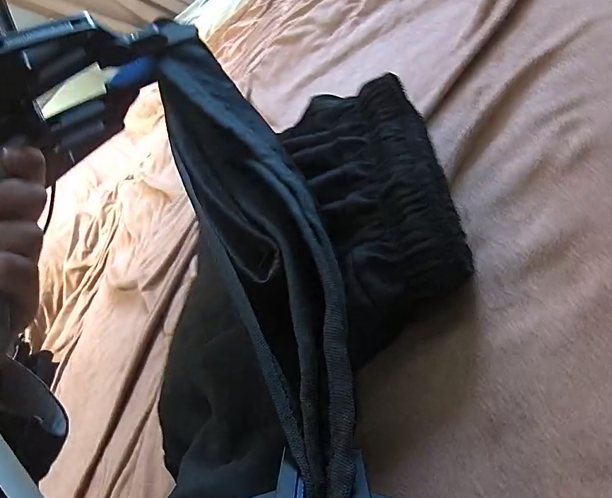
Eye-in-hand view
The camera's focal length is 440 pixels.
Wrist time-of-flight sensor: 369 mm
Find the depth of the spot at (340, 230). In cm, please. Just the number. -> 20.4
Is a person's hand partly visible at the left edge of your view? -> Yes, it is.
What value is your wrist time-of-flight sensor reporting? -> 369 mm
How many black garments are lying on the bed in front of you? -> There is one black garment.
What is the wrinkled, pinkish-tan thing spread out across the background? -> A bed sheet or blanket.
which one is more distant the spot at (94, 422) or the elastic waistband @ (383, 183) -> spot at (94, 422)
